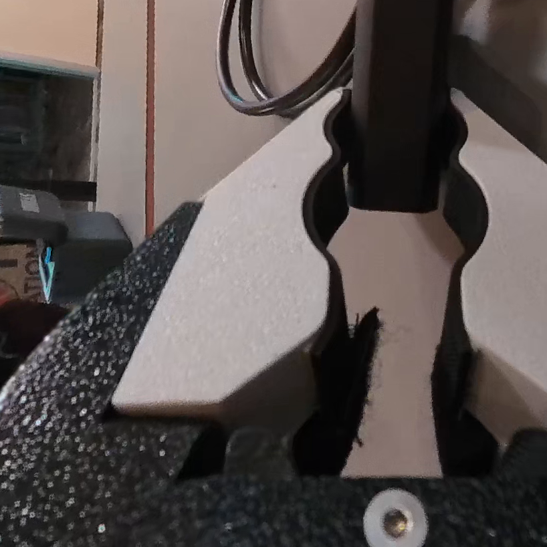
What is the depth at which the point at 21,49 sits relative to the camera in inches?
151.66

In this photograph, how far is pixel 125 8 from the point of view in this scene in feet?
1.638

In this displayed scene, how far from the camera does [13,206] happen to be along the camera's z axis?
41.0 centimetres

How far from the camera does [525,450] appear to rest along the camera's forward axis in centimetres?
6.0

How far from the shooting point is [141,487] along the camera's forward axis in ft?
0.218

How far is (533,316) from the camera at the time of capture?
0.071 metres
